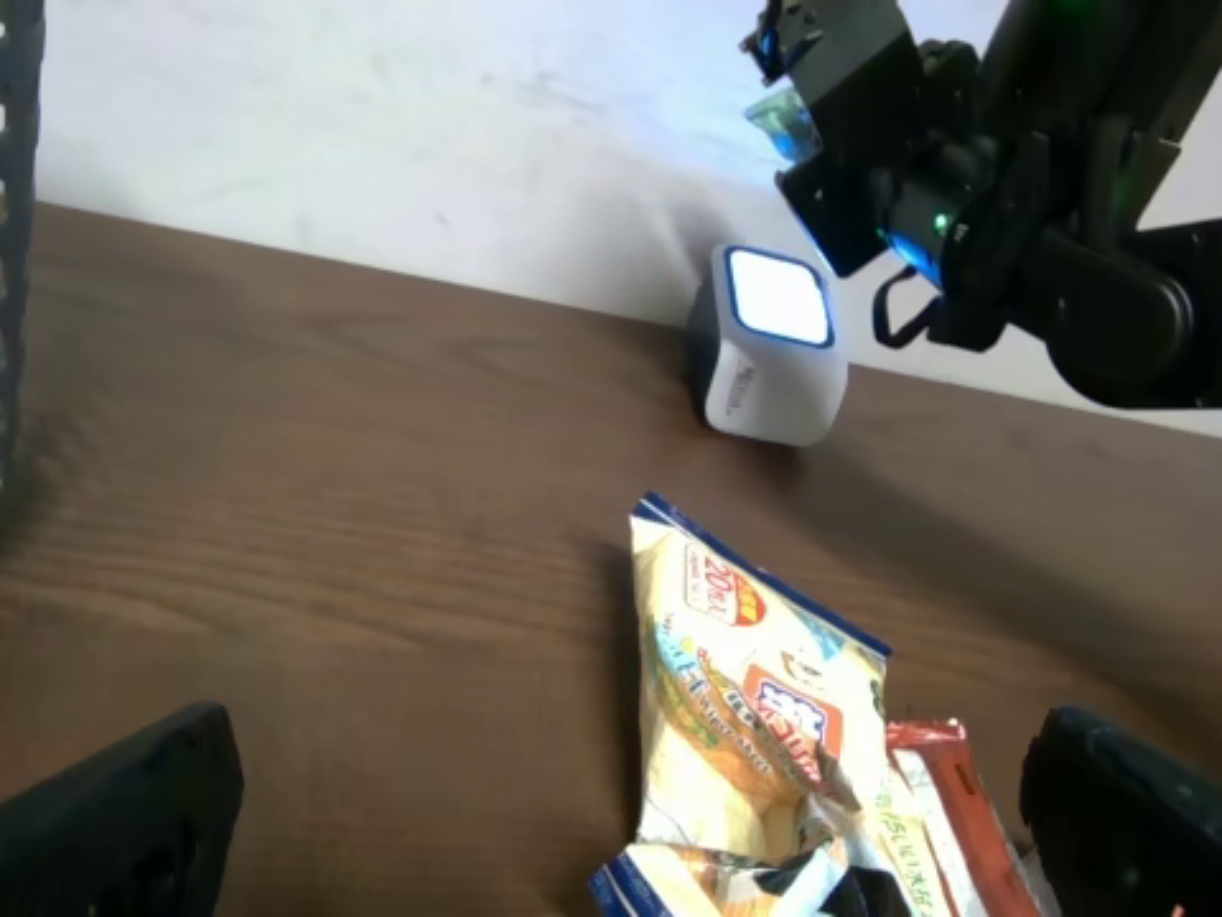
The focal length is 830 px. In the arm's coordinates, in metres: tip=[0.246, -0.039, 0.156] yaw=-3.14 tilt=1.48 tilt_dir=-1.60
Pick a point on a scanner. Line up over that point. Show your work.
Scanner: at (775, 345)
Where the gripper would land: below the picture
Gap right in the picture ≈ 0.121 m
Gap up in the picture ≈ 0.399 m
Picture right, in the arm's axes = (cos(yaw), sin(yaw)) = (cos(-3.14), sin(-3.14)) = (-1.000, -0.002)
Picture up, in the arm's axes = (-sin(yaw), cos(yaw)) = (0.002, -1.000)
Move = gap right × picture right + gap up × picture up = 0.121 × (-1.000, -0.002) + 0.399 × (0.002, -1.000) = (-0.120, -0.399) m
Goal = tip + move = (0.246, -0.039) + (-0.120, -0.399) = (0.126, -0.438) m
Distance to move = √((-0.120)² + (-0.399)²) = 0.417 m
Lined up to begin with (within 0.02 m)? 0.417 ≥ 0.02, so no
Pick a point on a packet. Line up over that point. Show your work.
Packet: at (775, 115)
Where the gripper would land: below the picture
Gap right in the picture ≈ 0.062 m
Gap up in the picture ≈ 0.355 m
Picture right, in the arm's axes = (cos(yaw), sin(yaw)) = (cos(-3.14), sin(-3.14)) = (-1.000, -0.002)
Picture up, in the arm's axes = (-sin(yaw), cos(yaw)) = (0.002, -1.000)
Move = gap right × picture right + gap up × picture up = 0.062 × (-1.000, -0.002) + 0.355 × (0.002, -1.000) = (-0.061, -0.355) m
Goal = tip + move = (0.246, -0.039) + (-0.061, -0.355) = (0.185, -0.394) m
Distance to move = √((-0.061)² + (-0.355)²) = 0.360 m
Lined up to begin with (within 0.02 m)? 0.360 ≥ 0.02, so no
